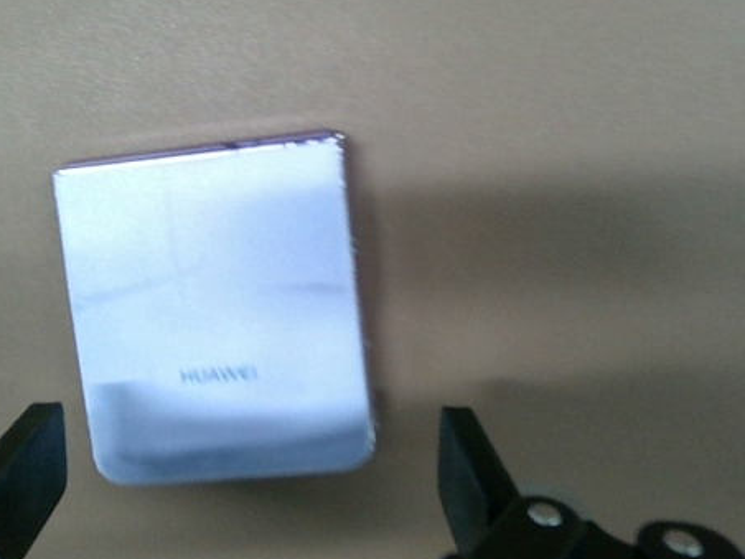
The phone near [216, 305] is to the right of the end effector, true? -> no
